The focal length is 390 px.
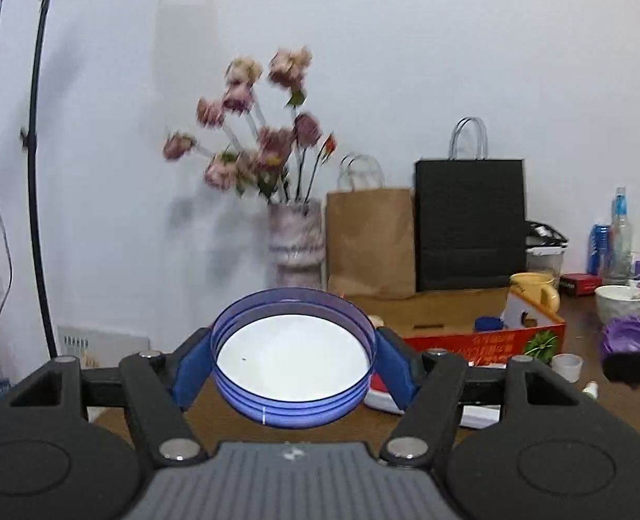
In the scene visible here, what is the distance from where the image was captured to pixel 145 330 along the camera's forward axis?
3.683 ft

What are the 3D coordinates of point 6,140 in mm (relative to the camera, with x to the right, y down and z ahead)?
(-1223, -455, 1102)

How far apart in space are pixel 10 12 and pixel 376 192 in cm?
172.7

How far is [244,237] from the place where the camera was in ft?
3.35

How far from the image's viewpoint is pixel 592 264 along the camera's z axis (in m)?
0.86

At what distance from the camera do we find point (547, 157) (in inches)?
34.01

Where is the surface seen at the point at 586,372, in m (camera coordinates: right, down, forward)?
(0.392, 0.168, 0.455)

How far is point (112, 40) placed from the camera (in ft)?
3.21

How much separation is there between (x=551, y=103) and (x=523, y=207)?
32.8 cm

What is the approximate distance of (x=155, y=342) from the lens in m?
1.12

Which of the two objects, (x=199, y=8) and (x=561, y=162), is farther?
(x=199, y=8)

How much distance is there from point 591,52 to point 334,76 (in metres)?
0.76

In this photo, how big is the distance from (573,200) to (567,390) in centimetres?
102.2

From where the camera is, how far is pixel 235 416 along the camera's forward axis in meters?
0.43

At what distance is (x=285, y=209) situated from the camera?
2.830 ft

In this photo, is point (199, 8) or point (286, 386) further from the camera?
point (199, 8)

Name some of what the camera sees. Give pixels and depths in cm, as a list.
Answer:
- blue lid [292, 361]: 13.4 cm

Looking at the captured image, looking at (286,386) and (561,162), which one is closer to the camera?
(286,386)
